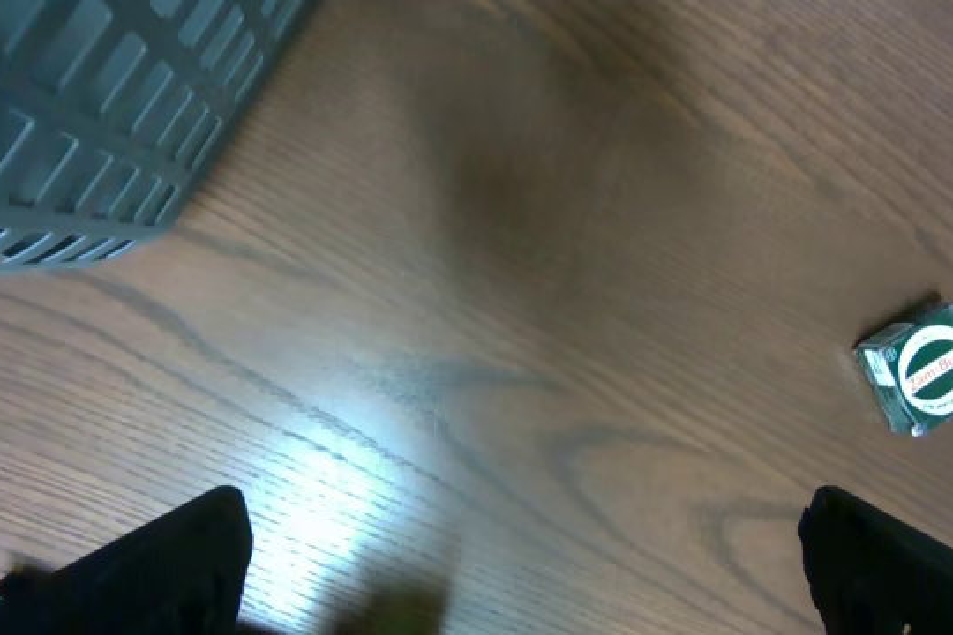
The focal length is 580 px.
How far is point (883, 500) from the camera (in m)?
0.375
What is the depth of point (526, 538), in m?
0.340
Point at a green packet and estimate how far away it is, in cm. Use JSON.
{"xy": [918, 358], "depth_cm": 35.0}
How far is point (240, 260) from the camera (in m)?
0.313
